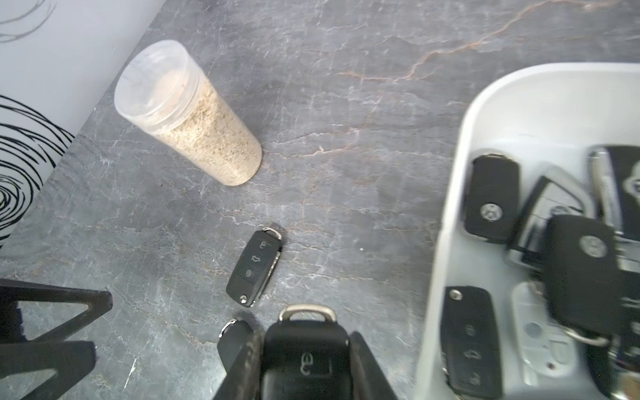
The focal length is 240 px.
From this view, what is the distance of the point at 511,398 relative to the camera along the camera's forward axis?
16.6cm

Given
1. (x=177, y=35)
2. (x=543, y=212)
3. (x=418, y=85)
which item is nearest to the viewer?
(x=543, y=212)

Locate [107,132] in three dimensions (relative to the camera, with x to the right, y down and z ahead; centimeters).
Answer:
(-33.3, -9.9, 35.2)

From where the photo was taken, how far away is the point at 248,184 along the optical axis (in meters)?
0.264

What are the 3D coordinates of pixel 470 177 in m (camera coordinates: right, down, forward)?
(0.123, -0.017, 0.207)

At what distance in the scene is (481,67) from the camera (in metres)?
0.246

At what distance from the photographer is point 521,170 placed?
20.4cm

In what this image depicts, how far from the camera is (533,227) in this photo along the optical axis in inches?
7.17

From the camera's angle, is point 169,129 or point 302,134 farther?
point 302,134

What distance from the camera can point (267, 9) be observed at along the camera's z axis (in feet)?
1.151

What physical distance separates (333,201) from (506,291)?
5.78 inches

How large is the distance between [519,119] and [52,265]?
540 mm

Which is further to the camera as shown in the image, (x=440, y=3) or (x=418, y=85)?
(x=440, y=3)

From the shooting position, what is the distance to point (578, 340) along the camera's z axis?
0.519ft

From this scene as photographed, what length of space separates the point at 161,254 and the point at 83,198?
17.9 centimetres

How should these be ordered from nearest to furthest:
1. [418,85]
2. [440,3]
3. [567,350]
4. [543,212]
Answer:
[567,350] < [543,212] < [418,85] < [440,3]

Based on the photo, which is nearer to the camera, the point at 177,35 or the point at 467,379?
the point at 467,379

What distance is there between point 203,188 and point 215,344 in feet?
0.518

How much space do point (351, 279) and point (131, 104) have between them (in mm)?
211

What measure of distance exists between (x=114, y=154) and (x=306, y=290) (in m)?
0.342

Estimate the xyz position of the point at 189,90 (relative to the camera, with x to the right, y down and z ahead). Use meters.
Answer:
(-0.093, -0.072, 0.164)

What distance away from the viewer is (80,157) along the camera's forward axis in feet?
1.144

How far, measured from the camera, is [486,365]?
0.161 meters
